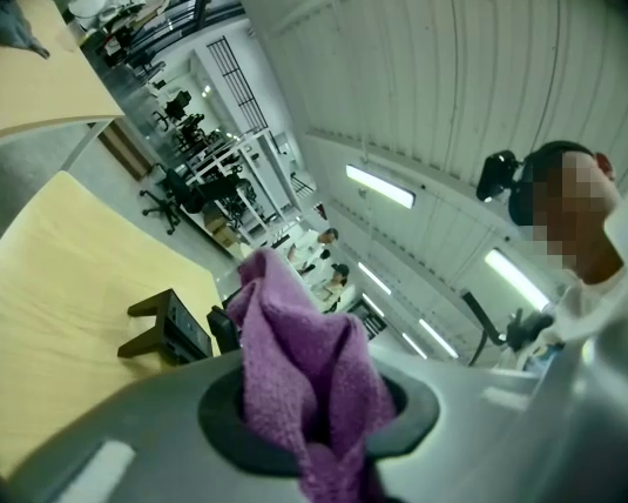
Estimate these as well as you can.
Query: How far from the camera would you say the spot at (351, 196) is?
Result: 118.6 inches or so.
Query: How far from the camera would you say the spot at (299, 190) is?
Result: 284.7 inches or so.
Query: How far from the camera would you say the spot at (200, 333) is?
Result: 10.6 inches or so.
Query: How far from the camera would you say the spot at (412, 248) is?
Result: 96.4 inches or so.
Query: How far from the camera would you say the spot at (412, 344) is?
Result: 146.3 inches or so.
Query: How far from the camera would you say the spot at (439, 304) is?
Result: 103.4 inches or so.
